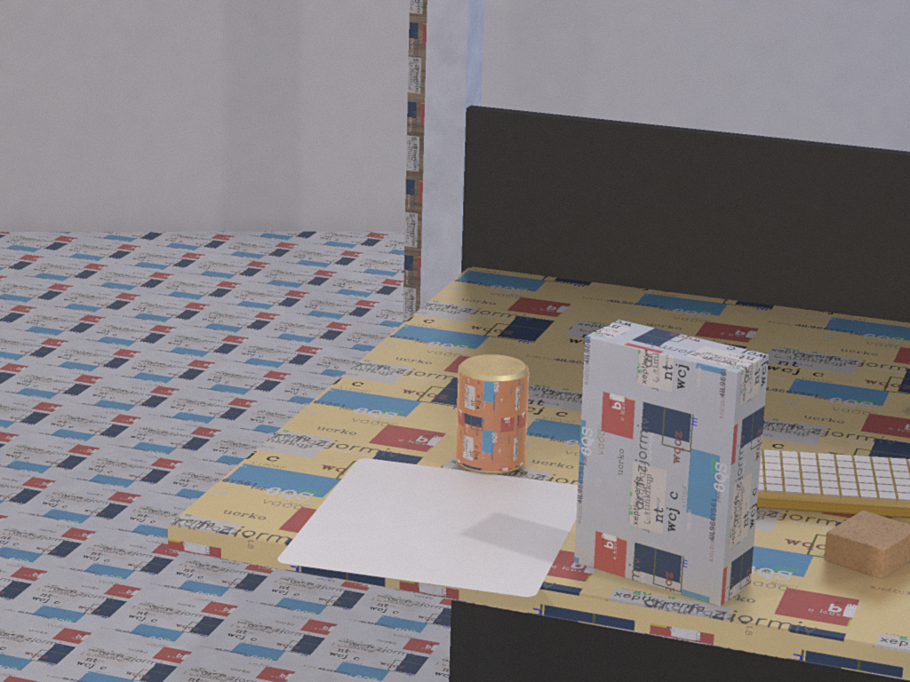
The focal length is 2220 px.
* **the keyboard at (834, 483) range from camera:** 7.5 ft
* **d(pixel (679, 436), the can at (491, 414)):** 1.1 ft
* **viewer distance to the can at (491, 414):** 7.5 ft
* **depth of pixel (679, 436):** 6.6 ft
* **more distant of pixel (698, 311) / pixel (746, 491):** pixel (698, 311)
